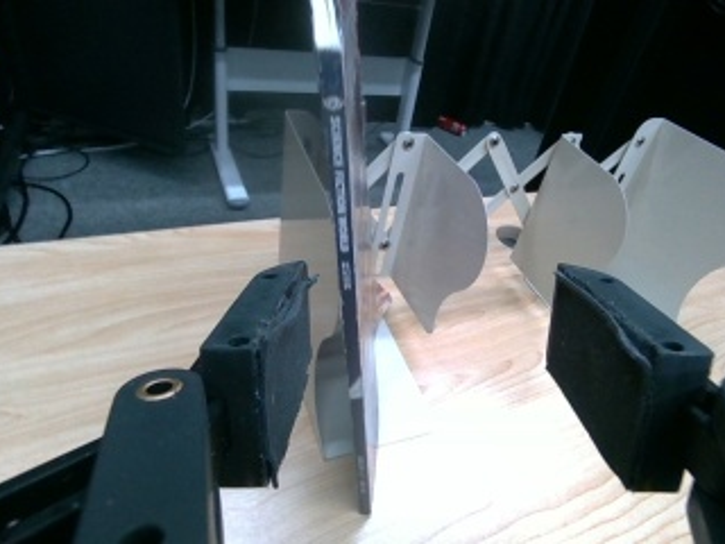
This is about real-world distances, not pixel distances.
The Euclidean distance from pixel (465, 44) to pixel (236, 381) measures 249.6 cm.
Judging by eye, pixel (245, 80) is 175.3 cm from the camera.
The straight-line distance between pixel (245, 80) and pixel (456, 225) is 163.3 cm.
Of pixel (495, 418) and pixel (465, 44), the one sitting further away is pixel (465, 44).
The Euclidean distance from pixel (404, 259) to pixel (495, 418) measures 14.1 cm.
